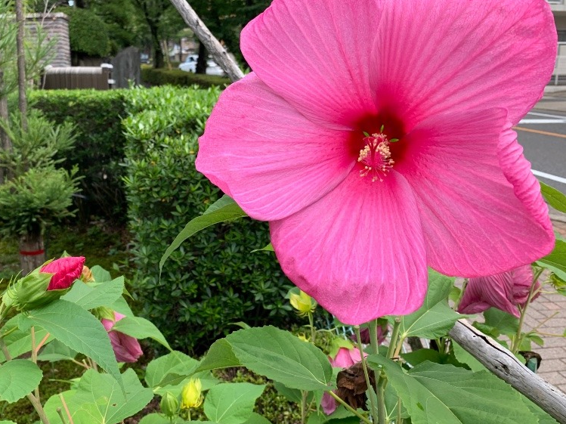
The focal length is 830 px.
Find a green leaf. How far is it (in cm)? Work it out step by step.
Location: (282, 357)
Opposite edges: (227, 335), (331, 378)
Size in the image = √((331 − 227)² + (378 − 335)²) = 113 px
Physical size ≈ 10.0 cm
Distance = focal length × physical size ÷ size in the image = 830 × 10.0 ÷ 113 = 73.5 cm
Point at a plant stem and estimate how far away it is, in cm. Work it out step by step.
Location: (366, 373)
Opposite edges: (356, 326), (375, 419)
Size in the image = √((375 − 356)² + (419 − 326)²) = 95 px
Physical size ≈ 8.9 cm
Distance = focal length × physical size ÷ size in the image = 830 × 8.9 ÷ 95 = 77.8 cm
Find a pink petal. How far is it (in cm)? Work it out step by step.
Location: (462, 50)
Opposite edges: (372, 57), (555, 42)
Size in the image = √((555 − 372)² + (57 − 42)²) = 184 px
Physical size ≈ 11.8 cm
Distance = focal length × physical size ÷ size in the image = 830 × 11.8 ÷ 184 = 53.2 cm
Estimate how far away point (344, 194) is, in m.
0.58
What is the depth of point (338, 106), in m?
0.59
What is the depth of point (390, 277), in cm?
53.7
